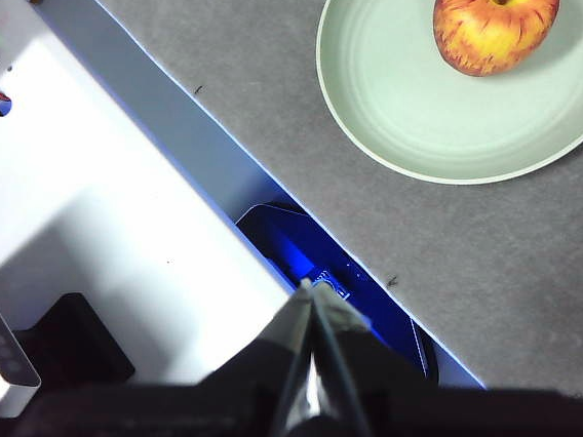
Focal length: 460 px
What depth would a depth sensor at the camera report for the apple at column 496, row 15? 24.6 centimeters.
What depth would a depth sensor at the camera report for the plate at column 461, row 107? 30.8 centimeters.
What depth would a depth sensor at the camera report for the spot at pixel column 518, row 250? 28.9 centimeters.
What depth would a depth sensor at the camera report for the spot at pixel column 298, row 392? 10.3 centimeters.
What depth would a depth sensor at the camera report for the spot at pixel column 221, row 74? 37.2 centimeters.
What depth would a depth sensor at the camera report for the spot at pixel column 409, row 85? 32.2 centimeters.
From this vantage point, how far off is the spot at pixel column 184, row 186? 37.2 centimeters, roughly.
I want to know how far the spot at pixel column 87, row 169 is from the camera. It's about 40.4 centimeters away.
